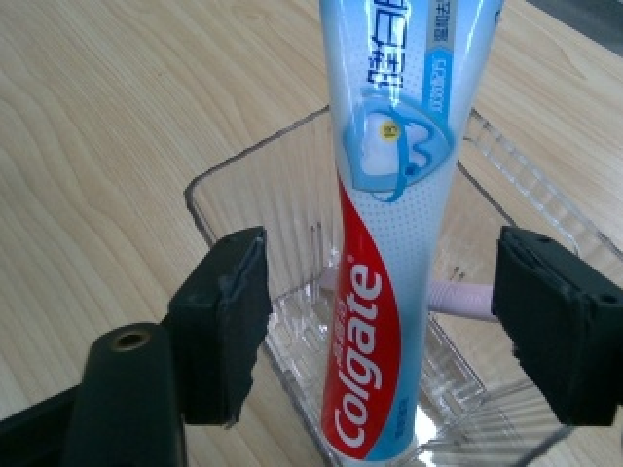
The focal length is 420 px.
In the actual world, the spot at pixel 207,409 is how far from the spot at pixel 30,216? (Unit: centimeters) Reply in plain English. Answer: Measured point to point, the spot at pixel 207,409 and the spot at pixel 30,216 are 23.4 centimetres apart.
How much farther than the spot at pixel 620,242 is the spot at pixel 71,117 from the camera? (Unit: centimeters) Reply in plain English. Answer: Along the optical axis, the spot at pixel 71,117 is offset behind the spot at pixel 620,242 by 6.0 centimetres.
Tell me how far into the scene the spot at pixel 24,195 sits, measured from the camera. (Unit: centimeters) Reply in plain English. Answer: The spot at pixel 24,195 has a depth from the camera of 26.3 centimetres.
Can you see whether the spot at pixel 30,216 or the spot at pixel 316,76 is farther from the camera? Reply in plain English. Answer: Looking at the spot at pixel 30,216 and the spot at pixel 316,76, the one further back is the spot at pixel 316,76.
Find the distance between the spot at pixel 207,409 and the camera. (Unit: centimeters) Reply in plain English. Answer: The z-distance from the camera to the spot at pixel 207,409 is 7.4 centimetres.
